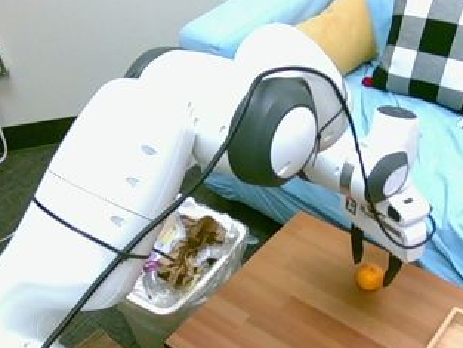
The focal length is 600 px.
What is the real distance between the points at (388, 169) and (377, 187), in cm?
3.1
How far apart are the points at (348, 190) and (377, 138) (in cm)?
9.4
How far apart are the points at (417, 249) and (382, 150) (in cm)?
21.5
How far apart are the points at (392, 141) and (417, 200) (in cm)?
14.2
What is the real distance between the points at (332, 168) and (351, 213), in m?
0.227
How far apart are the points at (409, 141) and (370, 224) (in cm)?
20.1
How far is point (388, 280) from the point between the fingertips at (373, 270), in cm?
5.1
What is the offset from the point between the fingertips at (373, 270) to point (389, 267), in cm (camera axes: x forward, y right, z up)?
-6.7, 2.1, 0.7
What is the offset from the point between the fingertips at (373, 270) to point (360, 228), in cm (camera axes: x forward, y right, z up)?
-3.0, -3.0, 8.2
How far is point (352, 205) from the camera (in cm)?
114.5
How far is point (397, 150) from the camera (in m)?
0.947
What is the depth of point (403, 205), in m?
1.025
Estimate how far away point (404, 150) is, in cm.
96.4
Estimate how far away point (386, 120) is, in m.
0.950
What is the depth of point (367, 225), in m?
1.127
